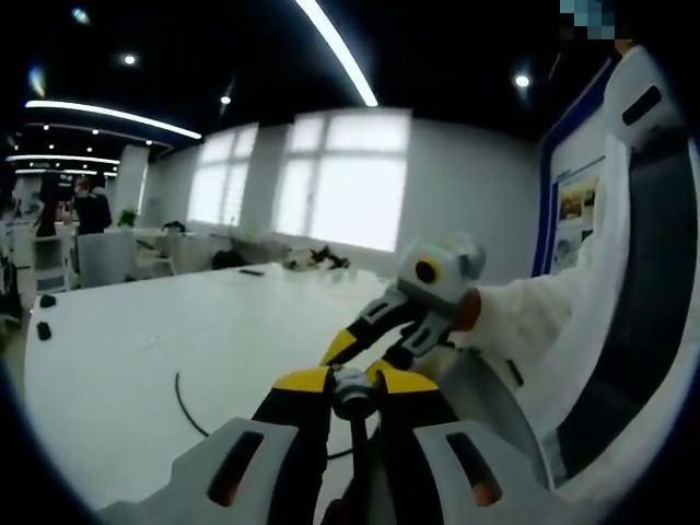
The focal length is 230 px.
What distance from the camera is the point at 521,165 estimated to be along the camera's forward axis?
1854 mm

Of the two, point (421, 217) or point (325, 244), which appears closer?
point (421, 217)

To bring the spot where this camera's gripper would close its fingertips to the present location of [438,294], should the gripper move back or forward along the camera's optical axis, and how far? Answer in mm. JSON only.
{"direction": "forward", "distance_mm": 105}

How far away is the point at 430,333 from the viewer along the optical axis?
215 millimetres

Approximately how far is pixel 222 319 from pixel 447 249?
0.744 metres

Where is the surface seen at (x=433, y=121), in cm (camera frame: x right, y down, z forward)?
(90.2, -157.4, 211.0)

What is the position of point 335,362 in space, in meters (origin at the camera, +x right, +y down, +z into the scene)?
(-0.016, 0.093, 0.202)

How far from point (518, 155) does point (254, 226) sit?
11.074ft

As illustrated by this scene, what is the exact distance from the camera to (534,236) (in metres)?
1.877

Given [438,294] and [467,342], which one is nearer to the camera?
[438,294]

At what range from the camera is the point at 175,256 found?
220.1 centimetres

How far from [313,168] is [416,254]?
104.69 inches

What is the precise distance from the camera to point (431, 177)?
86.32 inches

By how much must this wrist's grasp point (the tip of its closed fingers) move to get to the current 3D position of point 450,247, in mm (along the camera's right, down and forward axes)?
(97, -75, 108)

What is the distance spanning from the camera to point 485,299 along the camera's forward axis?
266 mm

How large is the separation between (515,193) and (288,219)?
2.644 metres

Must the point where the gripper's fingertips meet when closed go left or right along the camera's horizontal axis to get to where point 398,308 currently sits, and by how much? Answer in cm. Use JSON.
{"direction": "right", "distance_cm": 4.7}

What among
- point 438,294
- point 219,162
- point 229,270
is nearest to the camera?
point 438,294

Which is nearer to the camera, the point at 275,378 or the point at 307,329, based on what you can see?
the point at 275,378

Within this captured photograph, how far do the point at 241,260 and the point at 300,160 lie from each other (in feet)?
5.260

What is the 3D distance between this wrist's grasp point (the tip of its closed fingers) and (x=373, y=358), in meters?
0.573

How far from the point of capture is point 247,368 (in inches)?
18.83

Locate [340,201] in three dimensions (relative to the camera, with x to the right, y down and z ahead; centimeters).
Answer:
(-13.2, -69.1, 252.4)

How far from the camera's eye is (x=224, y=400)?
0.347m

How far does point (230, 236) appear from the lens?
289.5 centimetres

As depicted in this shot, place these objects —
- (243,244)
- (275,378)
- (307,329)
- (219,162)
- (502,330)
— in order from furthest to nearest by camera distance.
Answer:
(219,162) → (243,244) → (307,329) → (275,378) → (502,330)

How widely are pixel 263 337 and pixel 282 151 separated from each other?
272.2 centimetres
